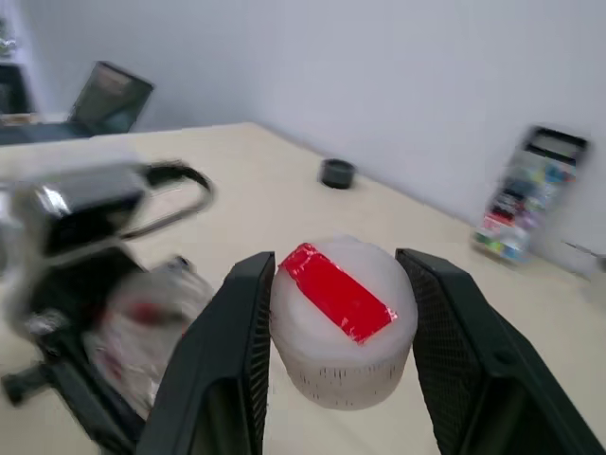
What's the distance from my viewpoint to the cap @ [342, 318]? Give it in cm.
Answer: about 8.2 centimetres
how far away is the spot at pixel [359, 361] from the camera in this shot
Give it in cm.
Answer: about 7.8 centimetres
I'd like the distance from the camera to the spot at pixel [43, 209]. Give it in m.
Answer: about 0.138 metres
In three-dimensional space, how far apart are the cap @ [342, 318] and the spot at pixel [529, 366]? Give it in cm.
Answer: about 3.5 centimetres
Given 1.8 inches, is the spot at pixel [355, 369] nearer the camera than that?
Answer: no
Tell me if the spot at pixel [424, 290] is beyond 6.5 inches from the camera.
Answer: no
